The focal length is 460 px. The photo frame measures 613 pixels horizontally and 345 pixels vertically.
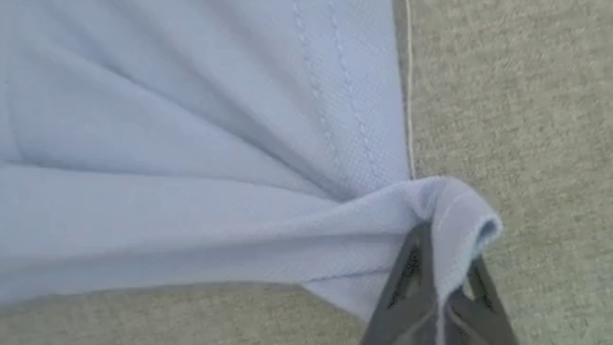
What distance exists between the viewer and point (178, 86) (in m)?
0.130

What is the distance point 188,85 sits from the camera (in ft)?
0.423

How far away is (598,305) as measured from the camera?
0.316 feet

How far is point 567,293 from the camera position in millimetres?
98

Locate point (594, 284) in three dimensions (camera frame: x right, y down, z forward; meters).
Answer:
(0.068, 0.027, 0.097)

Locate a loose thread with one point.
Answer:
(407, 17)

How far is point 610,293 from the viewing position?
96mm

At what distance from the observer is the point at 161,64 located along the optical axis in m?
0.131

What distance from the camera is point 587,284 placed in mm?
97

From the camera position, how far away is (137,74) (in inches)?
5.23
